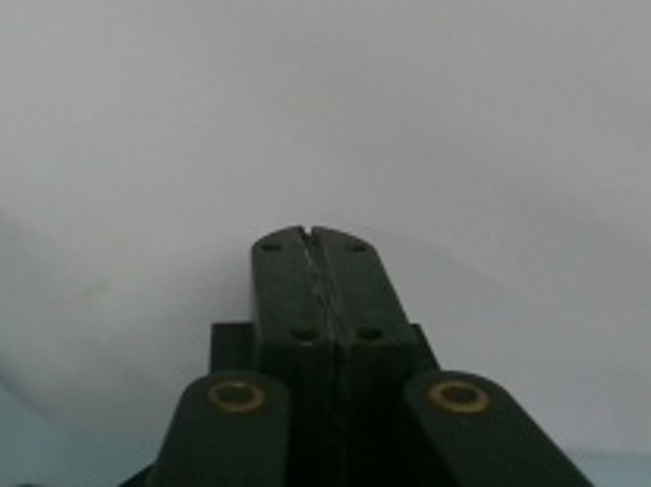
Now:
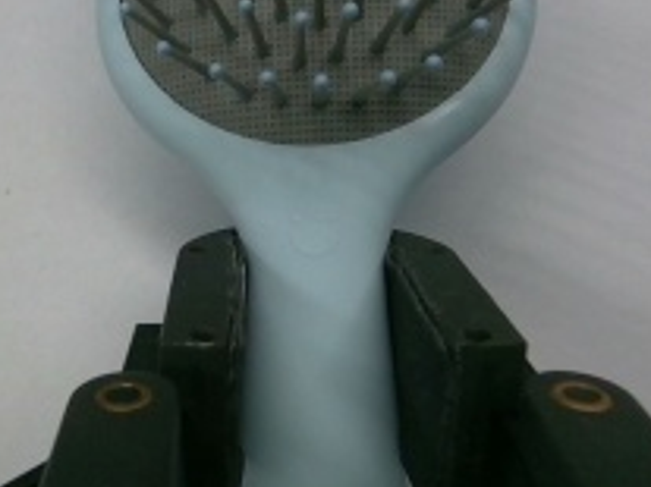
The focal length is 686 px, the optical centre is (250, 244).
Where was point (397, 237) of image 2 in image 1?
on the gripper
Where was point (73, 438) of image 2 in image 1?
on the gripper
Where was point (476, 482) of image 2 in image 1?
on the gripper
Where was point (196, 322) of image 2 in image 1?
on the gripper
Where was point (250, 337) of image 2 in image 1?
moved
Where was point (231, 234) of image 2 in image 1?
on the gripper
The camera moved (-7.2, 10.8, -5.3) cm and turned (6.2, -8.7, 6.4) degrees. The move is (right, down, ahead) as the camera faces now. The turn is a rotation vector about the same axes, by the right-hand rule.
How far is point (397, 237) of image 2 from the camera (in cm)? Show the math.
Same point in image 1: it moves with the camera, so can't triangulate
Depth by eye ≈ 9.4 cm
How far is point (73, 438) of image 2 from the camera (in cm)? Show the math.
Same point in image 1: it moves with the camera, so can't triangulate
Depth by eye ≈ 6.1 cm
